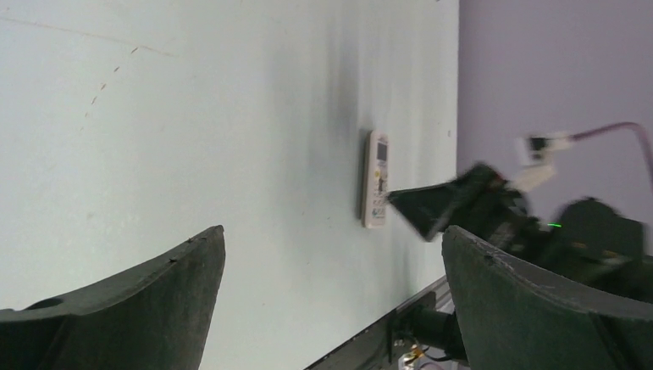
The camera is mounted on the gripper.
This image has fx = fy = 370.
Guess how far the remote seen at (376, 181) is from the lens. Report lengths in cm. Maybe 50 centimetres.
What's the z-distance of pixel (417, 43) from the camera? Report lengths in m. Pixel (417, 43) sits about 0.64 metres away.
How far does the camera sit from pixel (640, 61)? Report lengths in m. Its depth is about 0.69 metres.
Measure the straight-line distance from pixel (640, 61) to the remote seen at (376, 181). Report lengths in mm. That's roughly 623 millimetres.
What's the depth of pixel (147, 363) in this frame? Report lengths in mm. That's 88 millimetres.
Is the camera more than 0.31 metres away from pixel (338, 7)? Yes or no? Yes.
